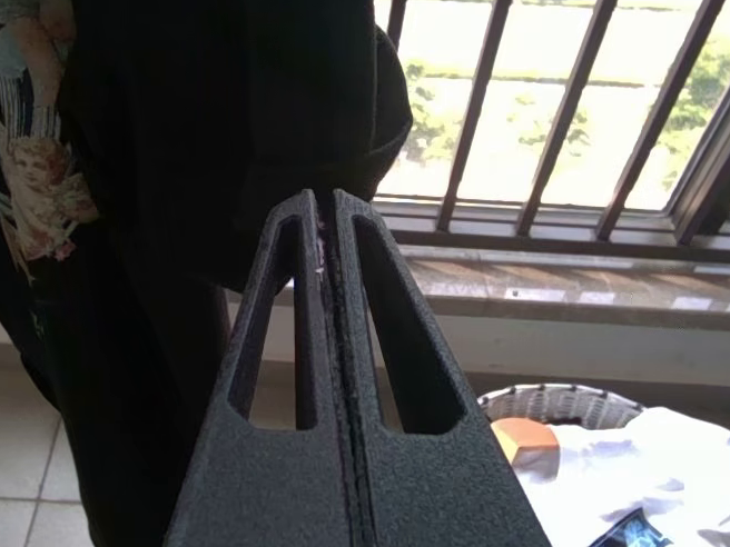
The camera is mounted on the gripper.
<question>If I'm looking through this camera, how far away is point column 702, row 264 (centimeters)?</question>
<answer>128.5 cm.</answer>
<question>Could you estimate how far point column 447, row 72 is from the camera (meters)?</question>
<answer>1.068 m.</answer>
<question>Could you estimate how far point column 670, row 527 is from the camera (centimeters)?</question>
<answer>87.4 cm.</answer>
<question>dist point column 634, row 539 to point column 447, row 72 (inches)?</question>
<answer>25.3 in.</answer>
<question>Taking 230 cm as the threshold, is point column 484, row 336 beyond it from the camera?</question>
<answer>No.</answer>
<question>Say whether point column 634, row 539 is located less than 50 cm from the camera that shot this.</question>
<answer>No.</answer>
